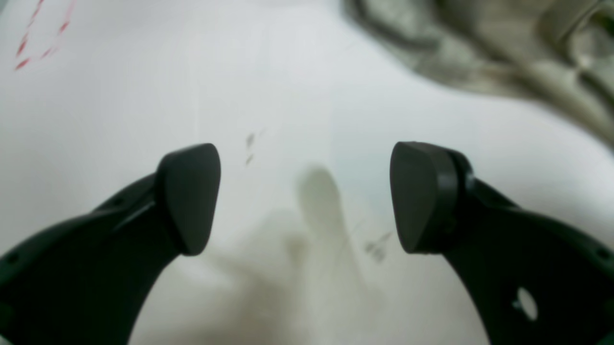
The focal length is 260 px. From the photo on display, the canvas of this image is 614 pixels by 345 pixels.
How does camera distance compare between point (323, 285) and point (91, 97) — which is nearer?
point (323, 285)

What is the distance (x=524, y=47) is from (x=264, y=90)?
0.209 meters

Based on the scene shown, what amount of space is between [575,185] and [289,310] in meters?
0.204

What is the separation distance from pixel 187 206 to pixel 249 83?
0.186 m

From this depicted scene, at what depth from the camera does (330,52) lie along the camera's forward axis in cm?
23.6

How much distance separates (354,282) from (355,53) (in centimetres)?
18.8

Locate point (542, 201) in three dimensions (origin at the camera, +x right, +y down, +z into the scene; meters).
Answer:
(0.149, 0.017, 0.167)

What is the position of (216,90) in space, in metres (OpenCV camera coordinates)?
(-0.092, -0.081, 0.248)

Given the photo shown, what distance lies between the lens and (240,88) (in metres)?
0.243

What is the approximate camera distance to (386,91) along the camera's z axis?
0.697 ft

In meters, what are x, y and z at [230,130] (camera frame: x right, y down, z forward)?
(-0.073, -0.040, 0.231)

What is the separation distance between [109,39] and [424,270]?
0.406 m

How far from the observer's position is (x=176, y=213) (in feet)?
0.255

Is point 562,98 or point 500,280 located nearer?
point 500,280

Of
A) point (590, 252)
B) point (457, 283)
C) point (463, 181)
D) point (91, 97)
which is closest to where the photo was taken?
point (590, 252)

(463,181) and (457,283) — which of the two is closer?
(463,181)

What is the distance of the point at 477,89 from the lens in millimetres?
197

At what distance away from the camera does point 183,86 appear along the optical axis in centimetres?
25.8

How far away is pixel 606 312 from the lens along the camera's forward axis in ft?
0.141

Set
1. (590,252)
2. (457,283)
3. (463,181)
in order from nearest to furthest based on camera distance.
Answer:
(590,252)
(463,181)
(457,283)

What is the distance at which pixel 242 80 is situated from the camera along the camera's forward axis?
246 millimetres

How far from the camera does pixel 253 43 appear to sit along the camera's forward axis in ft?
0.846

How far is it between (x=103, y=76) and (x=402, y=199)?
1.129 ft
